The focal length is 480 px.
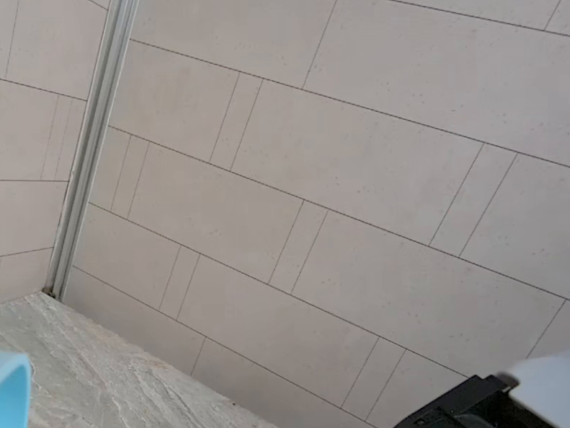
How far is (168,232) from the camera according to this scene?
33.04 inches

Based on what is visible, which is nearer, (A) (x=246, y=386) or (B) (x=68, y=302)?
(A) (x=246, y=386)

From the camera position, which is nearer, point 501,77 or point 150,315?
point 501,77

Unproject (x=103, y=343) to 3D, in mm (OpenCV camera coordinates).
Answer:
(-290, 194, 736)

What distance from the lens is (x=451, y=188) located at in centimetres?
76.5

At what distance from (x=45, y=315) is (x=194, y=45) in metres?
0.47

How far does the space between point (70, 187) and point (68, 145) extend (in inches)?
3.01

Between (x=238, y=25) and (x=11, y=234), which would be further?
(x=238, y=25)

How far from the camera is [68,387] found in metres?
0.58

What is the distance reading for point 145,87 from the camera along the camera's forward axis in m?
0.83

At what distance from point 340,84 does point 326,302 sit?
0.949 ft

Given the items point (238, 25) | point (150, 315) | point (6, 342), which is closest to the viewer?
point (6, 342)

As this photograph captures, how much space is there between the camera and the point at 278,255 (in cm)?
80.9

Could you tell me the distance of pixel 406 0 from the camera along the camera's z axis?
0.77m

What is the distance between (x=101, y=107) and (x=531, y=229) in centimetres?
63.7

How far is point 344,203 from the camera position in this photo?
0.79m

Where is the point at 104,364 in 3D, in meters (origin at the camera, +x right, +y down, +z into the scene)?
(-0.264, 0.208, 0.675)

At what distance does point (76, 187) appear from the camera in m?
0.84

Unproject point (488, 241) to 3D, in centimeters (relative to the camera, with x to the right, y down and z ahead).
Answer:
(24.2, 4.3, 76.0)

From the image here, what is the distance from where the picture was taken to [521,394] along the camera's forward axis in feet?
0.82

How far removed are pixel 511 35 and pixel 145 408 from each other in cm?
61.7

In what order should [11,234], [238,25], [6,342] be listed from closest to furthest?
[6,342] → [11,234] → [238,25]

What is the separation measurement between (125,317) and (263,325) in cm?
26.0
